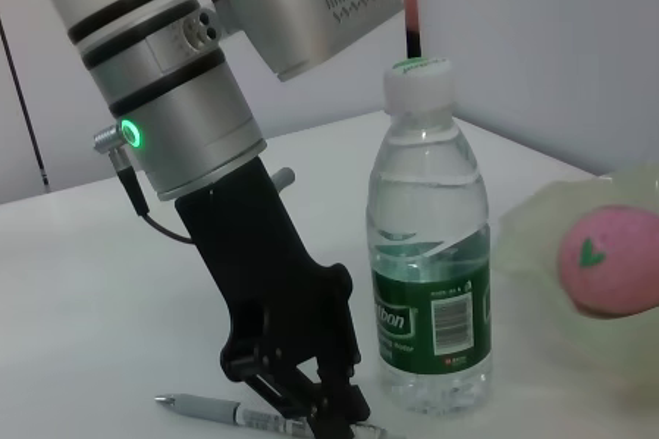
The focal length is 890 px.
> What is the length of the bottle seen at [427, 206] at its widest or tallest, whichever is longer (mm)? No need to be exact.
Around 180 mm, longest side.
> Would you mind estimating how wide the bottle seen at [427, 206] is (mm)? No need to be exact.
57 mm wide.
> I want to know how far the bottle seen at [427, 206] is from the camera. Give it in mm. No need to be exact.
Roughly 415 mm from the viewpoint.
